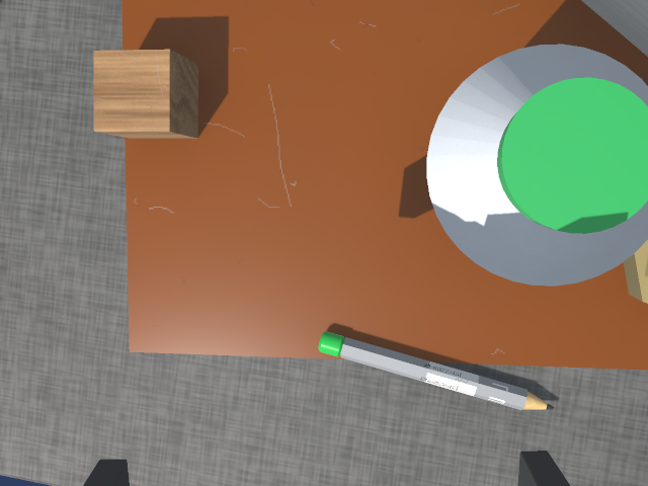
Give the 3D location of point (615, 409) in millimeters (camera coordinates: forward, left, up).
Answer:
(282, -117, -67)

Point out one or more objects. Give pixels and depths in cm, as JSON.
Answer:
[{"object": "pencil", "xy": [430, 373], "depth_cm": 28.5}, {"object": "cube", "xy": [146, 94], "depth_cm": 27.4}, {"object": "bottle", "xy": [551, 165], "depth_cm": 13.6}]

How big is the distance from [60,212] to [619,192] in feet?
0.834

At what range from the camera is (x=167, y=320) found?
12.29 inches

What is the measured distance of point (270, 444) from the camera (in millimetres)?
308

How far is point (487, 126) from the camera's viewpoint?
162 mm

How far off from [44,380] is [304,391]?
122 mm

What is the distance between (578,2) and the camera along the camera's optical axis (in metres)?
0.274

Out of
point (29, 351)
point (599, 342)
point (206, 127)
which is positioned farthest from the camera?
point (29, 351)

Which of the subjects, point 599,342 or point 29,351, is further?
point 29,351

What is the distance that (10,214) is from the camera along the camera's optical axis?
322mm

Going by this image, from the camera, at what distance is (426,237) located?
0.290 m

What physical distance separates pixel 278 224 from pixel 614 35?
0.154 meters

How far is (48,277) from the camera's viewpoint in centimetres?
32.1

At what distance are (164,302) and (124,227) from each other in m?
0.038

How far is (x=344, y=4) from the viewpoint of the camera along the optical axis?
0.290 meters

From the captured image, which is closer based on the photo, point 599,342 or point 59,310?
point 599,342

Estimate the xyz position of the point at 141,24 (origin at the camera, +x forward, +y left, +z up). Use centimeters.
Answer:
(30.5, 7.9, 9.5)
